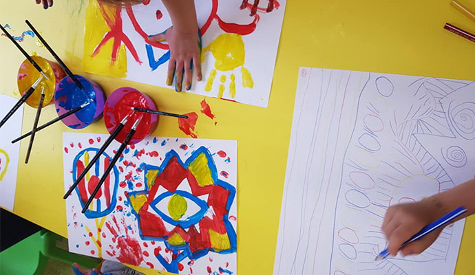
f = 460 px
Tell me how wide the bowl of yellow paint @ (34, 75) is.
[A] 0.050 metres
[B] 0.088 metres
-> B
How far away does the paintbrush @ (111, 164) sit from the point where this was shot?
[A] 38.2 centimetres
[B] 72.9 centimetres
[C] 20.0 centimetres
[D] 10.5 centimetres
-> B
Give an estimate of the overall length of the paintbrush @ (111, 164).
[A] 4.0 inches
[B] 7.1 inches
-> B
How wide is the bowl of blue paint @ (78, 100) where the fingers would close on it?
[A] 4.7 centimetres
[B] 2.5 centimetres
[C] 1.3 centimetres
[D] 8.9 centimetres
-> D
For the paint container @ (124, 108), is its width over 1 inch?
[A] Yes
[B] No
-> A
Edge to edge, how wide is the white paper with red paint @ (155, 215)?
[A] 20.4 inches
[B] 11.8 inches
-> B
